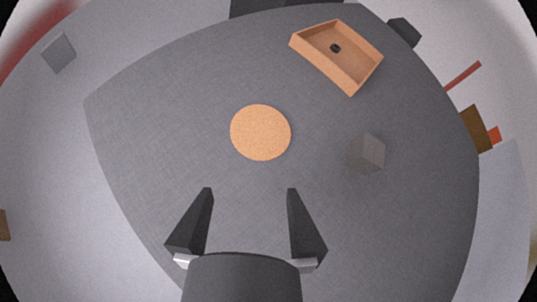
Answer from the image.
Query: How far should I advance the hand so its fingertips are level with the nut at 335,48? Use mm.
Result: 346 millimeters or so.
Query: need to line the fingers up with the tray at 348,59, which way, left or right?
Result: The answer is right.
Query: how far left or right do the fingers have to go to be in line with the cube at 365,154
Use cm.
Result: My estimate is 16.7 centimeters to the right.
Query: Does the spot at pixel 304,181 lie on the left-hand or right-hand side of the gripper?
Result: Confirmed: right.
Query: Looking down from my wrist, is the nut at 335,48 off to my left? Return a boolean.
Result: False
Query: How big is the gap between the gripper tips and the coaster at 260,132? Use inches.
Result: Looks like 5.3 inches.
